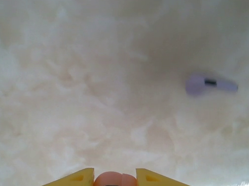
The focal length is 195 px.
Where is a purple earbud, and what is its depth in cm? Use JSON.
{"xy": [210, 85], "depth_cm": 12.6}
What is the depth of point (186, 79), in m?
0.14
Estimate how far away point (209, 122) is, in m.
0.14
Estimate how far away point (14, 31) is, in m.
0.19
